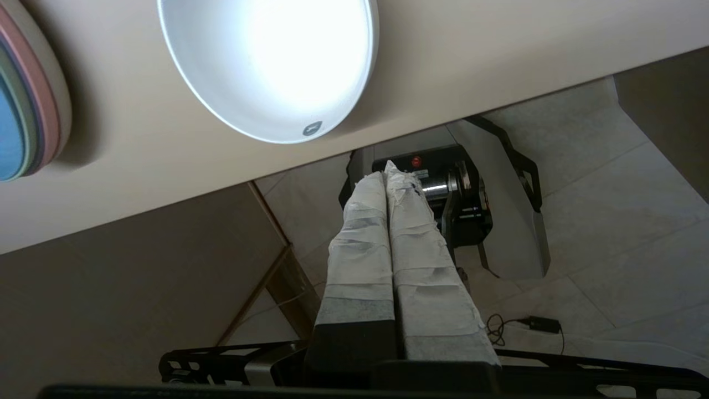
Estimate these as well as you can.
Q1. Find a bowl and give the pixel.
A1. (266,61)

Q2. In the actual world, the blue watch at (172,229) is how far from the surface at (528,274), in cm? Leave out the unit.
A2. no blue watch visible

